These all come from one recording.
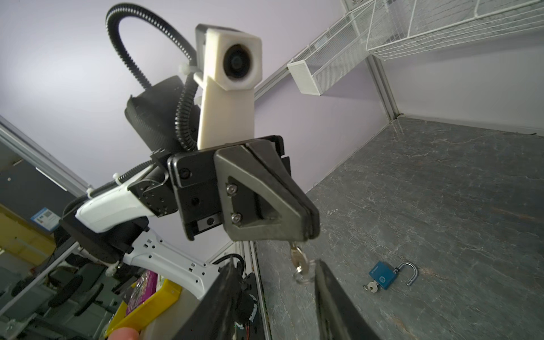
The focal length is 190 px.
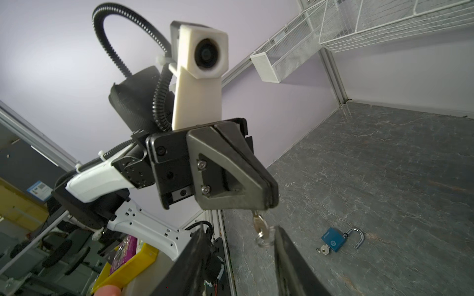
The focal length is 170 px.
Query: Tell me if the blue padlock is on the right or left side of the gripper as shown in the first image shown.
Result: right
